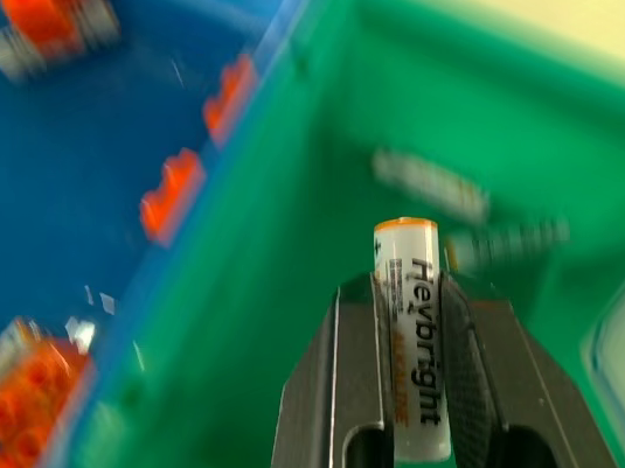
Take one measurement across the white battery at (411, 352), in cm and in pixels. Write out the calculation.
Physical size: about 4.8 cm
Edge pixels: (404, 218), (417, 461)
Size in pixels = sqrt((417 - 404)^2 + (461 - 218)^2) = 243 px
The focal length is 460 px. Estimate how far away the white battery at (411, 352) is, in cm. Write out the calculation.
Depth = focal length * physical size / size in pixels = 460 * 4.8 / 243 = 9.1 cm
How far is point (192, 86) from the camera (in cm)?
18.8
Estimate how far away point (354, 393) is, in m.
0.060
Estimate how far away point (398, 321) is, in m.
0.089
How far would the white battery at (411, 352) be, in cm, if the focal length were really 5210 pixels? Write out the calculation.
Depth = focal length * physical size / size in pixels = 5210 * 4.8 / 243 = 102.9 cm
